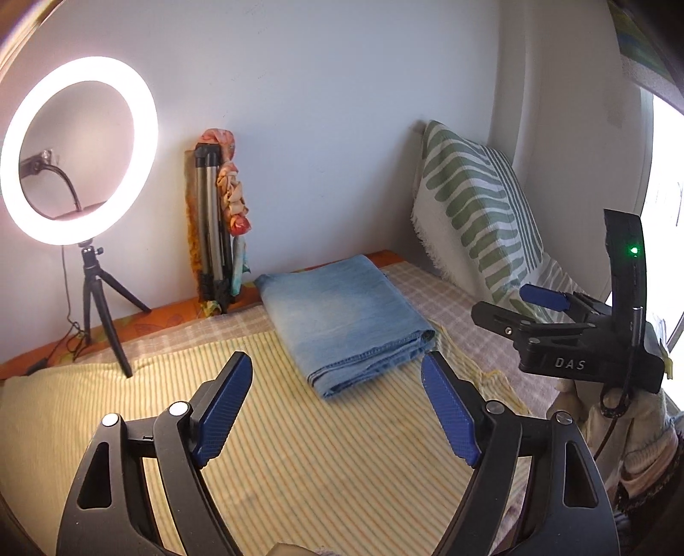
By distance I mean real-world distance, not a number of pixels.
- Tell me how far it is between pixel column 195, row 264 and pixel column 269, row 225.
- ~0.158 m
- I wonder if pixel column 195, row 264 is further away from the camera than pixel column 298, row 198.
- no
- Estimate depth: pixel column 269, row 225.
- ~0.487 m
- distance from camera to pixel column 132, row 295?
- ~0.353 m
